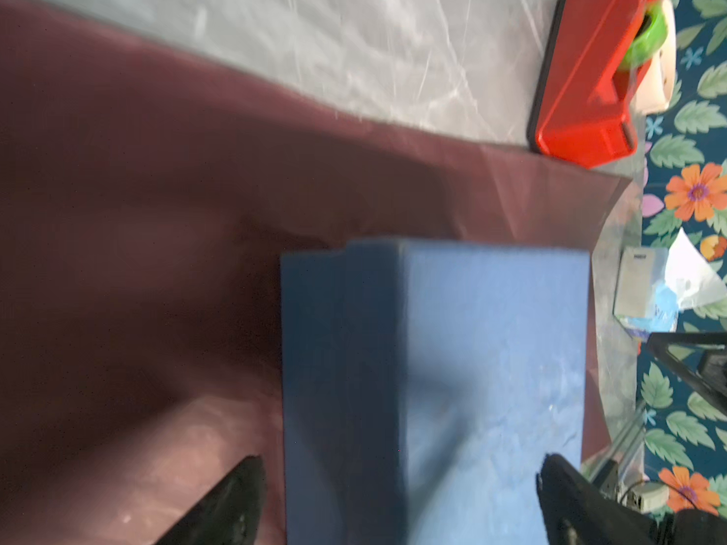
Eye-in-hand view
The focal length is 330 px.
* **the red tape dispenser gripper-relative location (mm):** right by 160, up by 137, forward by 247
